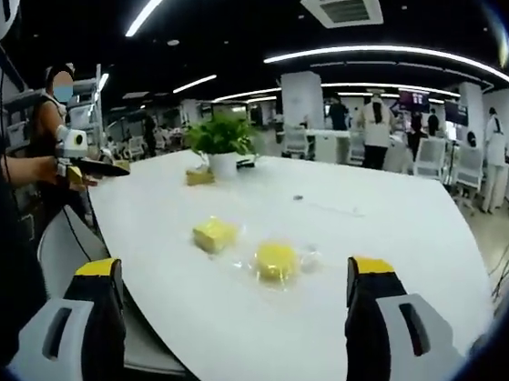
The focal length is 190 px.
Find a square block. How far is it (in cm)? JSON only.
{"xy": [214, 234], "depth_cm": 42.4}
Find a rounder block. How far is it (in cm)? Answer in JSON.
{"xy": [275, 259], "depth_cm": 32.9}
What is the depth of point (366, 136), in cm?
218.9
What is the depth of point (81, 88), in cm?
167.4
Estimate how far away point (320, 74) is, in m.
5.070
